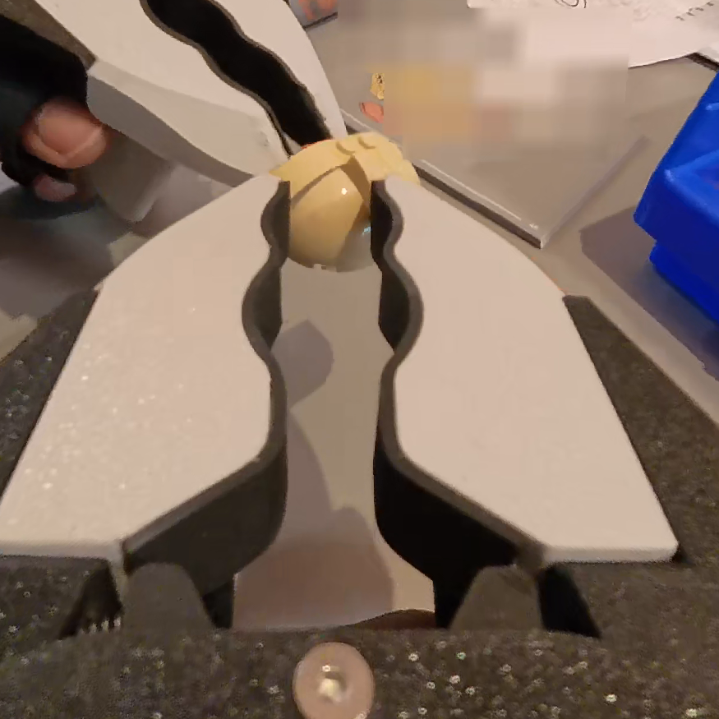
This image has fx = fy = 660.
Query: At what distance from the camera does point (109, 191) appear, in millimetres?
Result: 184 millimetres
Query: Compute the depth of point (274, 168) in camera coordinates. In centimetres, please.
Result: 15.1 centimetres
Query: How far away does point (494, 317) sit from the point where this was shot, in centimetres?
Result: 9.3 centimetres
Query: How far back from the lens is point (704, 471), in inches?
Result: 3.0 inches
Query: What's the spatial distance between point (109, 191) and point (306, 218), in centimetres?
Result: 8.1 centimetres
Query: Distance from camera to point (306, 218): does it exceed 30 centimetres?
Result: no
